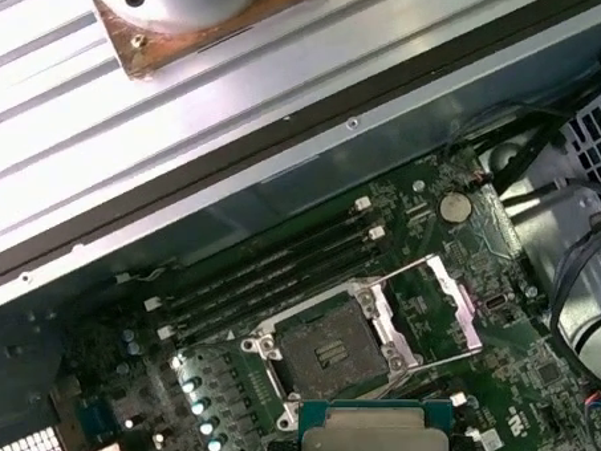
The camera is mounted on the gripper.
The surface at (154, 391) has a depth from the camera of 13.6 in.
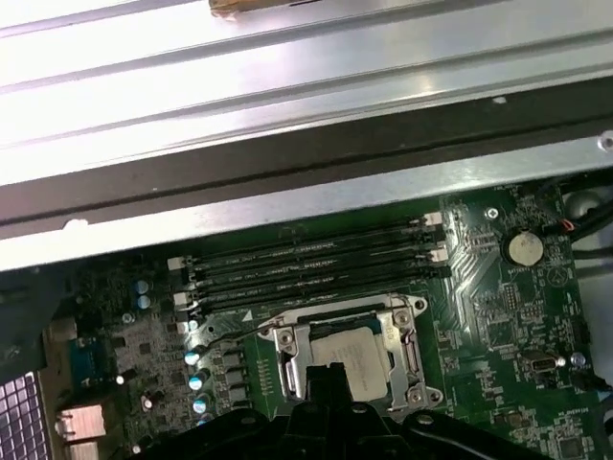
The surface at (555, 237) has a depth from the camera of 8.9 in.
